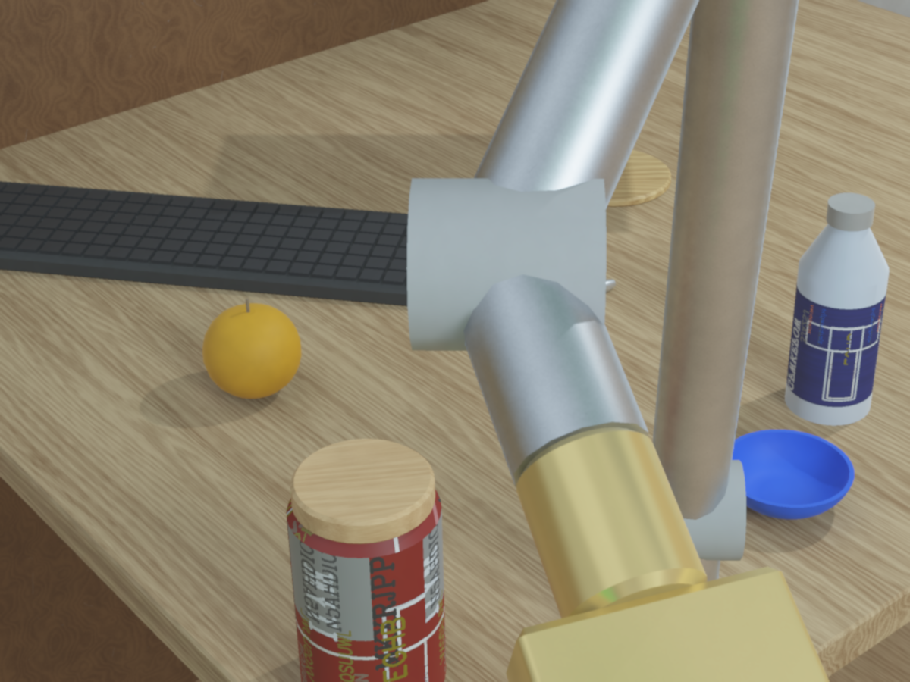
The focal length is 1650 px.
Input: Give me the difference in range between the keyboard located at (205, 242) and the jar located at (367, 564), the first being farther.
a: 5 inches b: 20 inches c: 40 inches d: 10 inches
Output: b
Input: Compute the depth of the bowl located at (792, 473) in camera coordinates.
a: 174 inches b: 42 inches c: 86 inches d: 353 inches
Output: b
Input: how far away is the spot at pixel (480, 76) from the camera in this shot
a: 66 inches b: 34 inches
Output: a
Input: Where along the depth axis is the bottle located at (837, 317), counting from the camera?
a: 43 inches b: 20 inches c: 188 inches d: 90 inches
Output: a
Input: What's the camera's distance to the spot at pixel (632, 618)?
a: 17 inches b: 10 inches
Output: a
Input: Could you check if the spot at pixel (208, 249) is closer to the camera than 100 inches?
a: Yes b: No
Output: a
